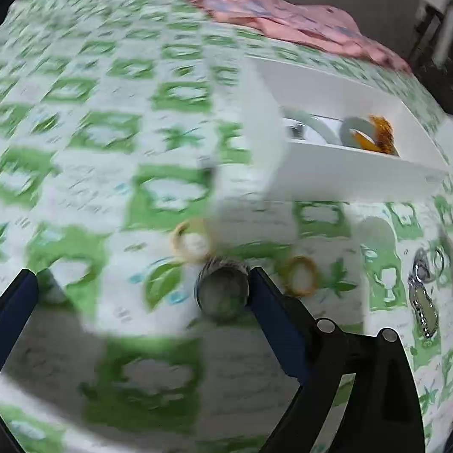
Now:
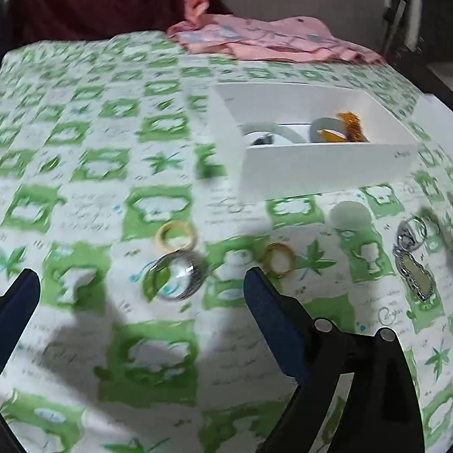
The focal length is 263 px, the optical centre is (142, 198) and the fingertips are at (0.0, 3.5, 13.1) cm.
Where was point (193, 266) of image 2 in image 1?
[207, 273]
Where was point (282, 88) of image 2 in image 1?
[317, 76]
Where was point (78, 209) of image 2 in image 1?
[74, 184]
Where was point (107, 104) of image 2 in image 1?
[118, 61]
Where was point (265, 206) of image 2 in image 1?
[292, 208]
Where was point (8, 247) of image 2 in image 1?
out of view
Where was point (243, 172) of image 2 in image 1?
[280, 166]
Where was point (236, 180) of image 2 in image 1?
[266, 173]
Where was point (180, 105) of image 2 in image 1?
[202, 74]
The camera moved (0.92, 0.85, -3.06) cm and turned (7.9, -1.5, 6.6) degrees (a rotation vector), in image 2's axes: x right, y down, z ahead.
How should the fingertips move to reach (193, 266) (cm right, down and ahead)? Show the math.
Match in image 1: (207, 273)
Lens distortion: small
With the camera's turn undone = (207, 273) rotated by (-7.9, 1.5, -6.6) degrees = (229, 306)
Shift in y = 306 - 266 = 40 px
Pixels from centre = 306 - 198 = 108 px
Depth = (focal length * move down - pixels from centre * move ahead) / shift = (263 * 0.85 - 108 * (-3.06)) / 40 = (223.55 - (-330.48)) / 40 = 554.03 / 40 = 13.9 cm
Right of the camera = (x - centre x) * depth / focal length = (193 - 142) * 13.9 / 263 = 2.7 cm
Down from the camera = (y - centre y) * depth / focal length = (266 - 198) * 13.9 / 263 = 3.6 cm
Offset = (right, down, depth) - fingertips = (2.7, 3.6, 13.9) - (0.0, 3.5, 13.1) = (2.7, 0.1, 0.8) cm
Between the fingers? maybe
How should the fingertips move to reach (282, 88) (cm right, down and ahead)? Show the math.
Match in image 1: (317, 76)
Lens distortion: too large to triangulate
Estimated depth ~ 19.5 cm
Right of the camera ~ 12.5 cm
Down from the camera ~ -9.8 cm
Offset = (right, down, depth) - fingertips = (12.5, -9.8, 19.5) - (0.0, 3.5, 13.1) = (12.5, -13.3, 6.4) cm
Between the fingers? no
